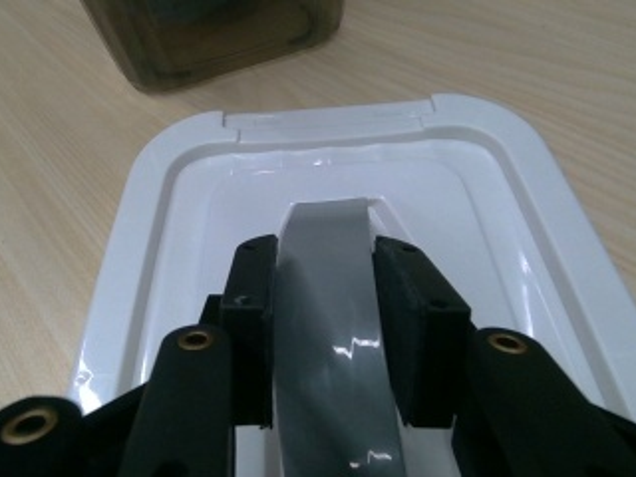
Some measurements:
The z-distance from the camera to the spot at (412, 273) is 3.1in.
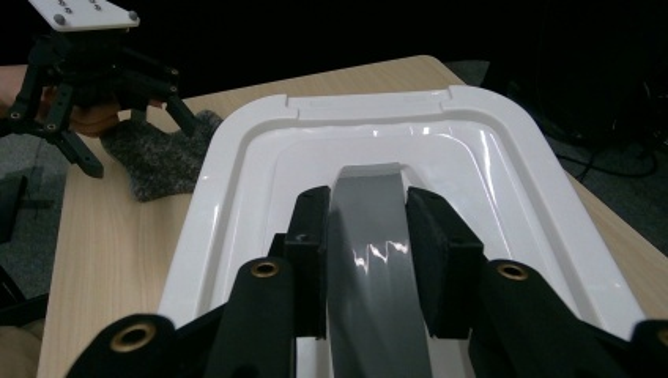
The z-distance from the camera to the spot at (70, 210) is 15.2in.
